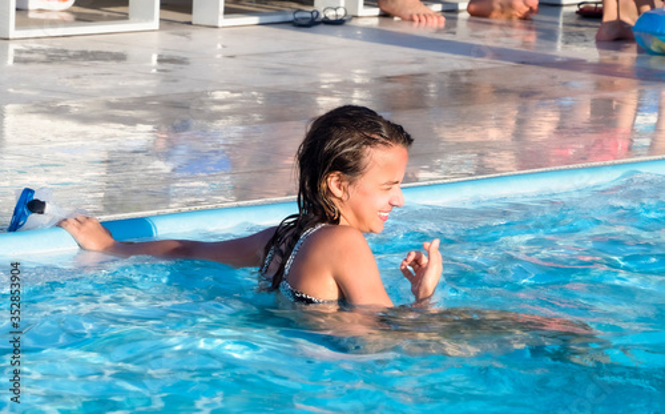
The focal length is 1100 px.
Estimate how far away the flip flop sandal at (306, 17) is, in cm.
1176.6
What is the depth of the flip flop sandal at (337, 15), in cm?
1203.9
